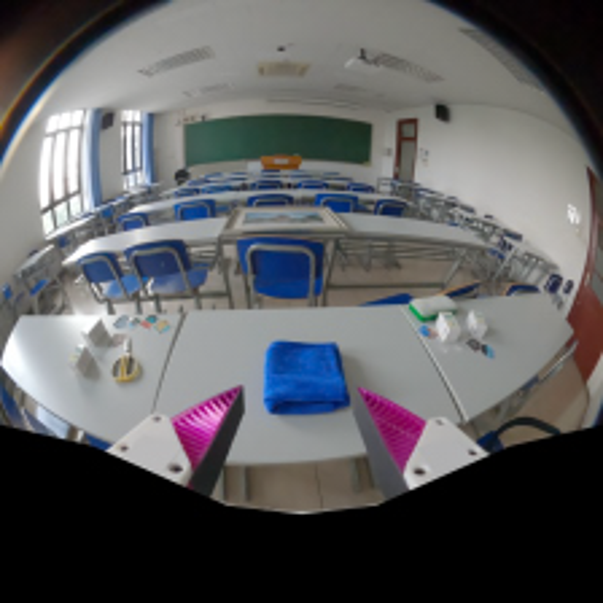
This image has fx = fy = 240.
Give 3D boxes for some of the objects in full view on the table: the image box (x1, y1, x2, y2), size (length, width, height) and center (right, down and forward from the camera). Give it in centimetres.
1. blue folded towel: [264, 342, 350, 415], [14.7, 14.3, 4.6], [0.5, 14.0, 42.7] cm

